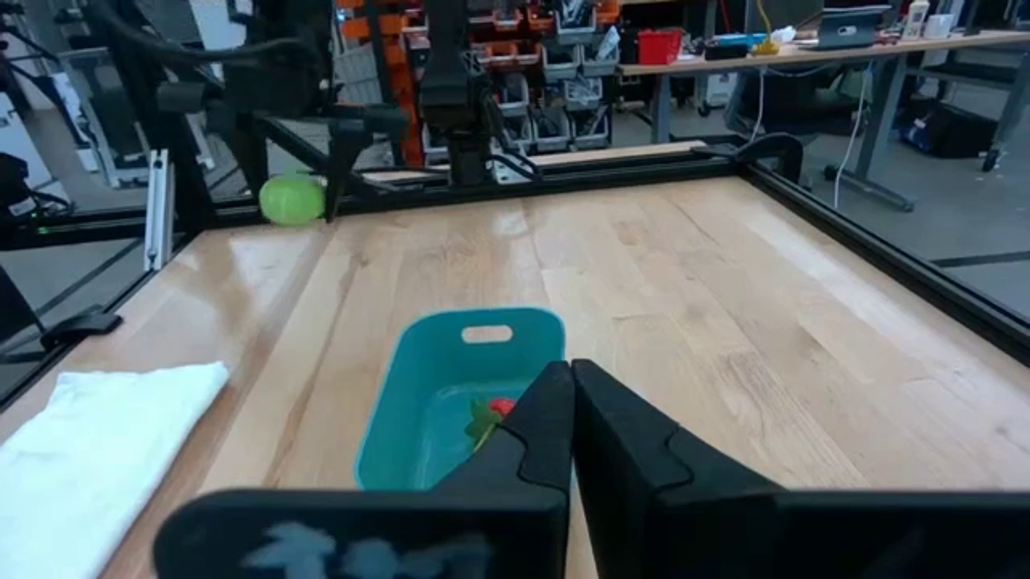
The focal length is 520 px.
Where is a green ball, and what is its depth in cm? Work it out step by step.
Pixel: (292, 198)
Edge pixels: (292, 176), (292, 225)
Apparent size = 225 - 176 = 49 px
Real size ~ 4.1 cm
Distance from the camera = focal length * real size / apparent size = 520 * 4.1 / 49 = 43.5 cm
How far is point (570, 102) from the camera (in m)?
2.14
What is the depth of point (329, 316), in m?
0.47
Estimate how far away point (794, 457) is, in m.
0.30
